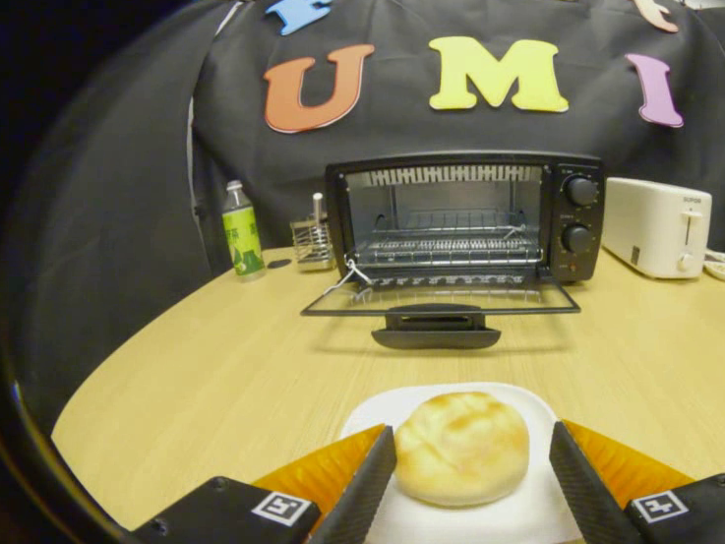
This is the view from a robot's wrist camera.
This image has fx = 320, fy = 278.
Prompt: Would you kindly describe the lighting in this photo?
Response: The scene is brightly and fairly evenly lit, though the left edge is dark.

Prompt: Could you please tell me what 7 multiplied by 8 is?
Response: It is 56

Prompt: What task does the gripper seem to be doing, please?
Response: It seems to be picking up a round bread-like item from a white plate, perhaps to put it in the open oven.

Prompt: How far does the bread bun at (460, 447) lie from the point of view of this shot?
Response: 12.0 cm

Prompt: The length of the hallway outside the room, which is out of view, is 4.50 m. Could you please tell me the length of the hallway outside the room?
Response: The hallway outside the room is 4.50 m long.

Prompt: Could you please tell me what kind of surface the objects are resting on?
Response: A light wooden table

